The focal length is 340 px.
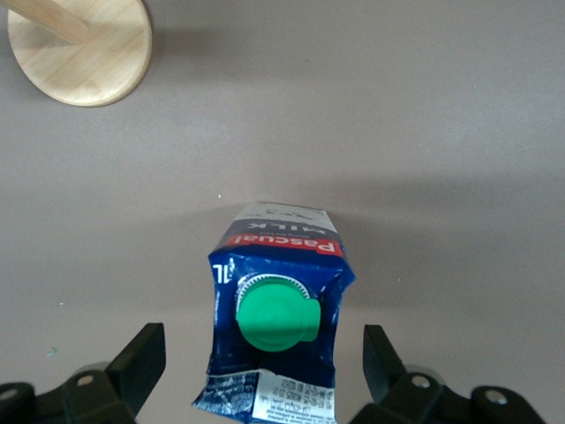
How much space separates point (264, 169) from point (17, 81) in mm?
247

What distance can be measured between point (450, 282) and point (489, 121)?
0.528ft

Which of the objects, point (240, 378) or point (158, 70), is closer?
point (240, 378)

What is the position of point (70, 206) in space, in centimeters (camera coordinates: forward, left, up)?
(33.9, 21.5, 1.0)

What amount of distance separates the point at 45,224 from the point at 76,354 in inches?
5.66

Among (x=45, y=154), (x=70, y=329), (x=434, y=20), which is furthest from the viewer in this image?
(x=70, y=329)

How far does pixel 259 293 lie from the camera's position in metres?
0.14

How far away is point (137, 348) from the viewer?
0.13 metres

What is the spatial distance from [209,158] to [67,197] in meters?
0.15

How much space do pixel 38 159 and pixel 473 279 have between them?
45.0cm

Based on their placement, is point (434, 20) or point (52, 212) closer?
point (434, 20)

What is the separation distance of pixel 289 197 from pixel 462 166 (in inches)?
6.67

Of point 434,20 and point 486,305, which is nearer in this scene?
point 434,20

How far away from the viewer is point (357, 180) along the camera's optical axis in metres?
0.33

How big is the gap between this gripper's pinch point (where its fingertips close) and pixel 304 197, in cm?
19.0

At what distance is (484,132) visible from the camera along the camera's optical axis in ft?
1.06

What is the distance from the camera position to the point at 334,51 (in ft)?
1.02

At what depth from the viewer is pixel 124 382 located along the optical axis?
0.376 ft

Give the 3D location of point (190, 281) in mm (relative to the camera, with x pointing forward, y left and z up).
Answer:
(350, 97, -67)

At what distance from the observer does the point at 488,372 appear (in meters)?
0.36

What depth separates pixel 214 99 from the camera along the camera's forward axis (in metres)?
0.32

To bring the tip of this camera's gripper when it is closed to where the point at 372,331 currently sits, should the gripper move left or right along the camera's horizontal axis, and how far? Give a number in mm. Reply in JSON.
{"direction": "right", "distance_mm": 47}

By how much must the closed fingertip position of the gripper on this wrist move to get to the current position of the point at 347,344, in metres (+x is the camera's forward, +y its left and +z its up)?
(0.196, -0.076, -0.073)

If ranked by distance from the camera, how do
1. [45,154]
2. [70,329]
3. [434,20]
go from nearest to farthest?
[434,20] < [45,154] < [70,329]

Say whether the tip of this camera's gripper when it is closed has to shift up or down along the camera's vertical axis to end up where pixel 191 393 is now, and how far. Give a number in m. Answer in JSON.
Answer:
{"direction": "down", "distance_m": 0.133}

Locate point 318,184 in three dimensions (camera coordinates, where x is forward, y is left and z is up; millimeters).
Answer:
(332, -32, 31)

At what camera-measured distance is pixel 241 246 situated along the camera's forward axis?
0.524 feet
